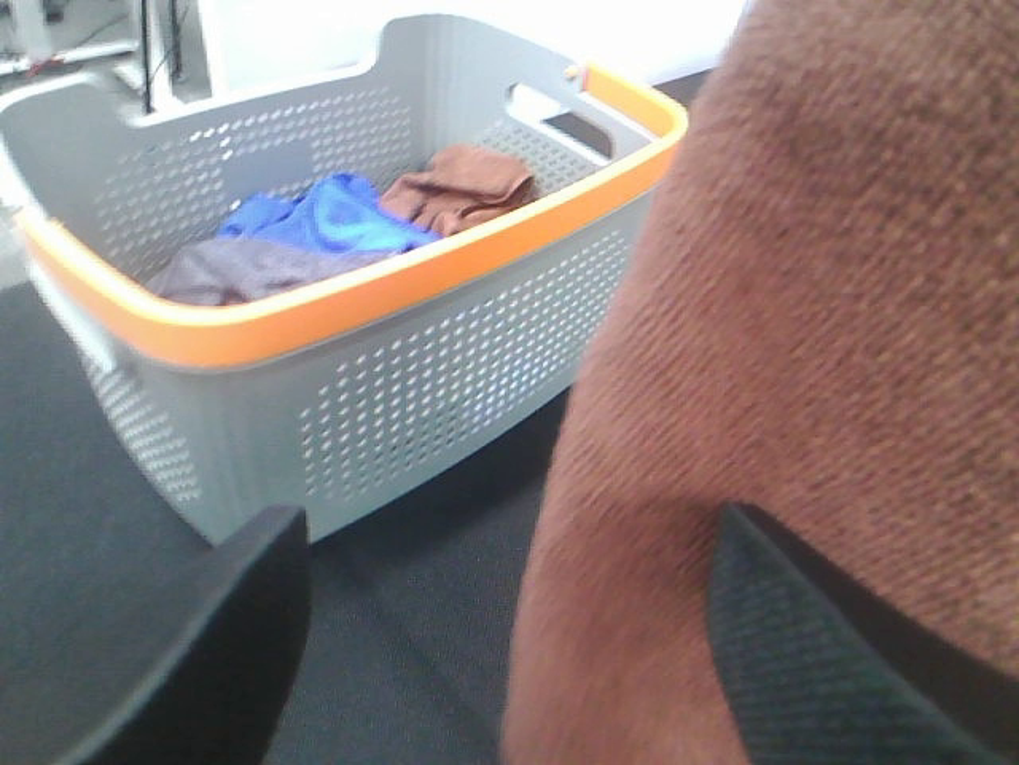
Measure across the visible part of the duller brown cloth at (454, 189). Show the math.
Real size: about 10.2 cm
Endpoints: (399, 214), (520, 160)
Apparent size = sqrt((520 - 399)^2 + (214 - 160)^2) = 133 px
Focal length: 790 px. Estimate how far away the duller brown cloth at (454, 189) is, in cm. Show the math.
Depth = focal length * real size / apparent size = 790 * 10.2 / 133 = 60.6 cm
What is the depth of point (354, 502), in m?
0.453
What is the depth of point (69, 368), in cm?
52.7
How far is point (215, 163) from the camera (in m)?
0.539
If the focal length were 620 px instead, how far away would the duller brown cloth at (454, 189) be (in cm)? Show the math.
Depth = focal length * real size / apparent size = 620 * 10.2 / 133 = 47.5 cm
